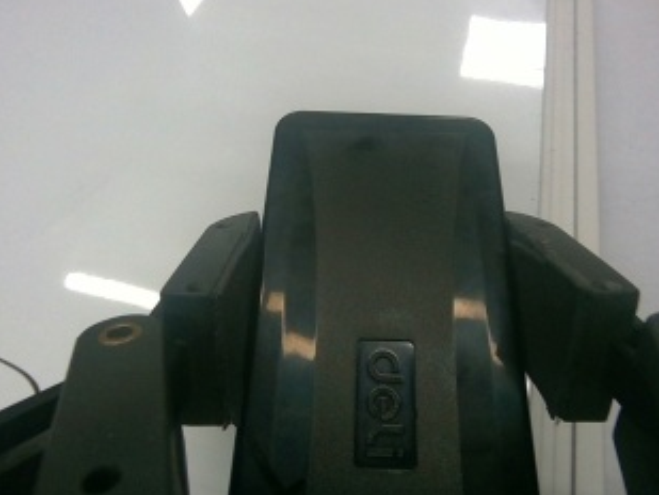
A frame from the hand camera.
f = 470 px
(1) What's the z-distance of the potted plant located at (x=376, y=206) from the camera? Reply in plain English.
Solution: I can't tell, because I don't see any potted plant.
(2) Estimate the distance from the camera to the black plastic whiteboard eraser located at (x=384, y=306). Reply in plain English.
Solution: 0.081 m, roughly.
